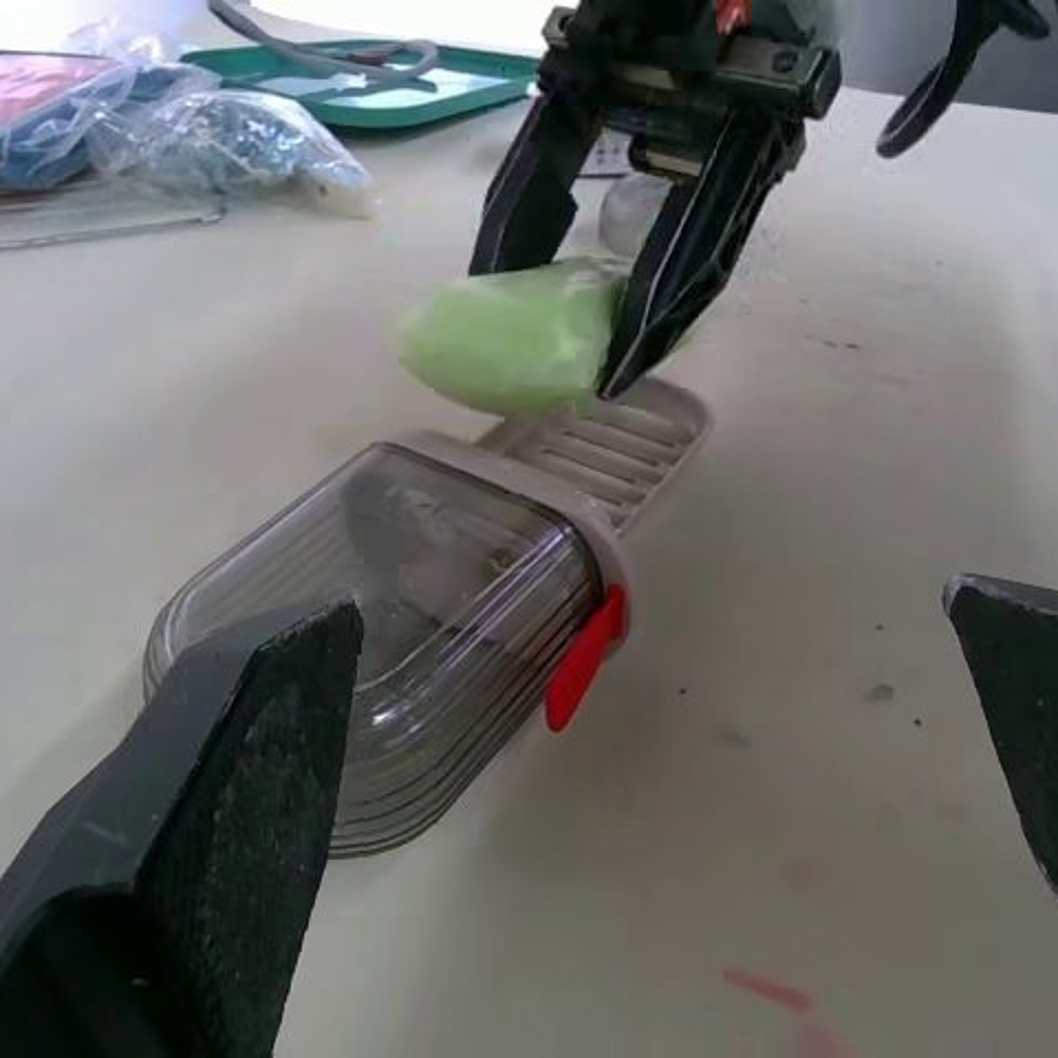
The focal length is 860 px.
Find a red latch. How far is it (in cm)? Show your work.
Position in the image: (583, 657)
Edge pixels: (547, 719), (624, 594)
Apparent size = √((624 − 547)² + (719 − 594)²) = 147 px
Actual size ≈ 3.0 cm
Distance from the camera = focal length × actual size / apparent size = 860 × 3.0 / 147 = 17.6 cm
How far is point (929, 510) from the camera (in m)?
0.238
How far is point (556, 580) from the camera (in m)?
0.166
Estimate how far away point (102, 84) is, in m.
0.433
